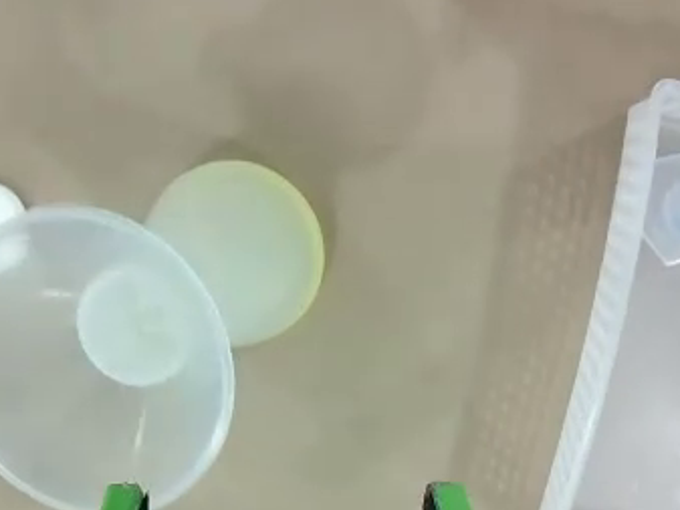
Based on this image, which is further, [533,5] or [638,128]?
[533,5]

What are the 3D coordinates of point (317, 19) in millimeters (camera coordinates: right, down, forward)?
(-10, -131, 392)

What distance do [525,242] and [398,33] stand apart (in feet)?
0.44

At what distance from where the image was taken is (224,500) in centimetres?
45.0

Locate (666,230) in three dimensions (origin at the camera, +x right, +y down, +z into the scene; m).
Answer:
(0.188, -0.017, 0.395)

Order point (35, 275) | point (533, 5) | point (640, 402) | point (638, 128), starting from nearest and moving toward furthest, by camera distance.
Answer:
point (35, 275)
point (638, 128)
point (533, 5)
point (640, 402)

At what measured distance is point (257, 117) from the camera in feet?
1.33

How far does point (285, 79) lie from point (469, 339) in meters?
0.18

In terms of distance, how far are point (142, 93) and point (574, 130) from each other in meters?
0.24

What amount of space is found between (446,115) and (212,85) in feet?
0.43

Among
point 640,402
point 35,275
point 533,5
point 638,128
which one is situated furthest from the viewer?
point 640,402

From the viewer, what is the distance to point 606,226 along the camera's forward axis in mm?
399

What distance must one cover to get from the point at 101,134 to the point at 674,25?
1.103 feet

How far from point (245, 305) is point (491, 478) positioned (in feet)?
0.60

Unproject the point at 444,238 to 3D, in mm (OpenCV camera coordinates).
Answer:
(59, -10, 408)

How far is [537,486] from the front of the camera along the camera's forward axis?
429 mm

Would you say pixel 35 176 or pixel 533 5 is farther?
pixel 35 176

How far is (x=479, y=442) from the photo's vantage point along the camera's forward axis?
1.401 feet

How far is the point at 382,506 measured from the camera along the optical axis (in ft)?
1.45

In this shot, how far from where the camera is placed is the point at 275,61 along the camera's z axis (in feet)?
1.31

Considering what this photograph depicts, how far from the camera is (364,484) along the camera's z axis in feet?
1.44

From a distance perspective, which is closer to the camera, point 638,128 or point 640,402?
point 638,128

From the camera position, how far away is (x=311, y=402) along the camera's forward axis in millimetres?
433
